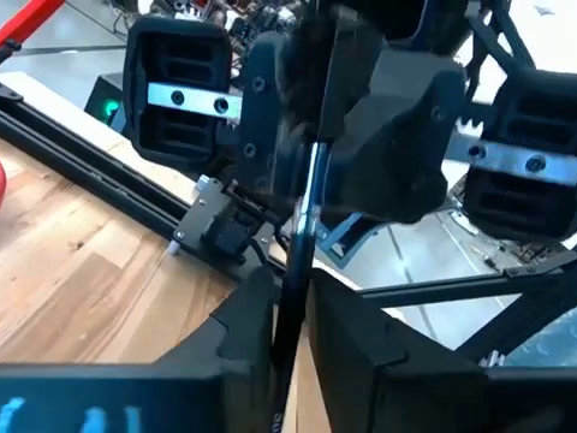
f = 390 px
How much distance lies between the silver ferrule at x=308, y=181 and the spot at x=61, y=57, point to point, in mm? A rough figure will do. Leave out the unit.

3544

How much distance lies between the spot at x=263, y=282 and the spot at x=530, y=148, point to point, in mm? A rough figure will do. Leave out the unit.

120

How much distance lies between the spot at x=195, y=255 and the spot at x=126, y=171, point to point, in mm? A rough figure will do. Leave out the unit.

149

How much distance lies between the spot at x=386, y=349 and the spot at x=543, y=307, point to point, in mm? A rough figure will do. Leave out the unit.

518

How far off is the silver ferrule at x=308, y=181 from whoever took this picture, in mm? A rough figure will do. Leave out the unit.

93

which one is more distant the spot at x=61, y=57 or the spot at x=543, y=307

spot at x=61, y=57

